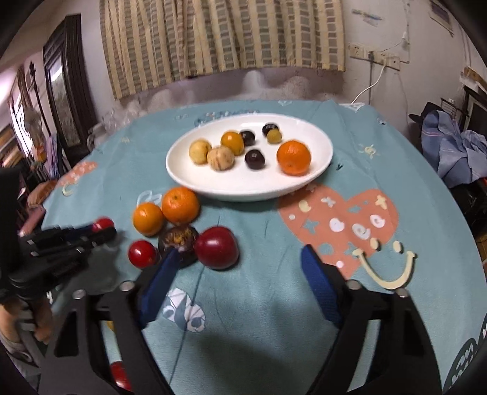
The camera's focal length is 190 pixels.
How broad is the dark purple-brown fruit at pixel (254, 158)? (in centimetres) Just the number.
2.6

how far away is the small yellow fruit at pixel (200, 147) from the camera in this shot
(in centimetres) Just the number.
27.5

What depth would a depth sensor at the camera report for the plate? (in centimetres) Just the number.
24.8

